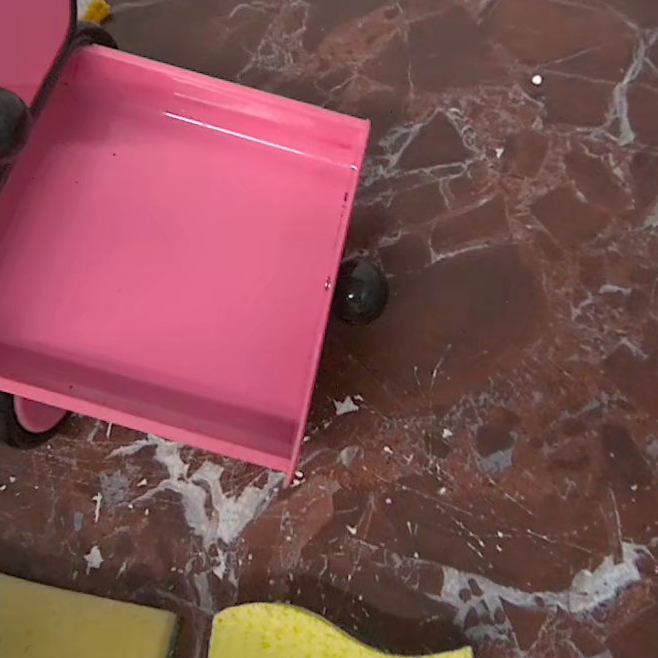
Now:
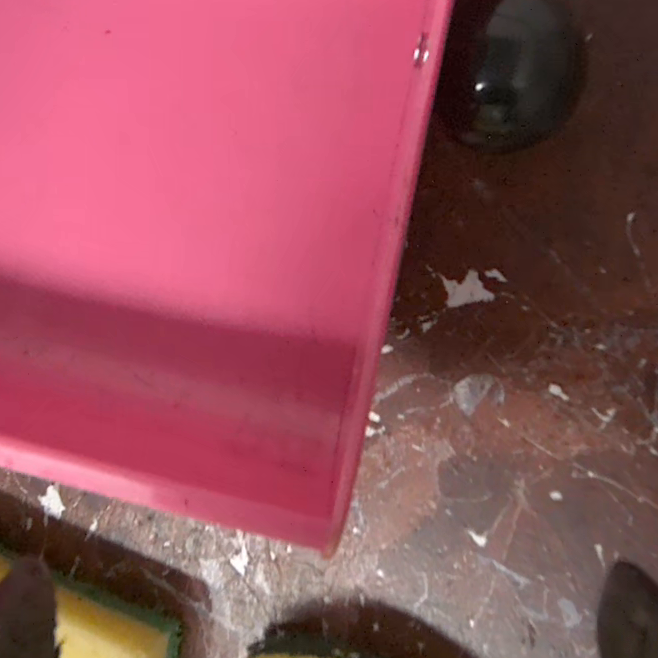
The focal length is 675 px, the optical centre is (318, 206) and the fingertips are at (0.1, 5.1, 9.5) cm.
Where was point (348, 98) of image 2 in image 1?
[296, 305]
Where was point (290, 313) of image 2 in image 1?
[268, 401]
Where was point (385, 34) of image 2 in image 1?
[310, 278]
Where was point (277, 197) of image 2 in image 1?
[265, 344]
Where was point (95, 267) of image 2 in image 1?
[180, 371]
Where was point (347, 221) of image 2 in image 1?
[294, 357]
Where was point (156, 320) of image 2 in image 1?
[207, 396]
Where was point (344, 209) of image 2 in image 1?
[292, 351]
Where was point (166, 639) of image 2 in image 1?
[175, 615]
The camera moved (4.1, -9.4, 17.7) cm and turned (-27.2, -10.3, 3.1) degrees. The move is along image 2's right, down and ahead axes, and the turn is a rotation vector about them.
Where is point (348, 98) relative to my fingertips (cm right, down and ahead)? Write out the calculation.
Match in image 1: (296, 305)
Lens distortion: small, but non-square pixels can throw off triangulation
Depth ~ 14.5 cm
Right of the camera = (x - centre x) * depth / focal length = (348 - 318) * 14.5 / 675 = 0.6 cm
Down from the camera = (y - centre y) * depth / focal length = (98 - 206) * 14.5 / 675 = -2.3 cm
From the fingertips = (right, down, depth) - fingertips = (0.6, -2.3, 14.5) - (0.1, 5.1, 9.5) = (0.5, -7.4, 5.0) cm
Between the fingers? no
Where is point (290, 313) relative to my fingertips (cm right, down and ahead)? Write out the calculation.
Match in image 1: (268, 401)
Lens distortion: small, but non-square pixels can throw off triangulation
Depth ~ 14.4 cm
Right of the camera ~ -0.6 cm
Down from the camera ~ 2.1 cm
From the fingertips = (right, down, depth) - fingertips = (-0.6, 2.1, 14.4) - (0.1, 5.1, 9.5) = (-0.7, -3.0, 4.9) cm
Between the fingers? no
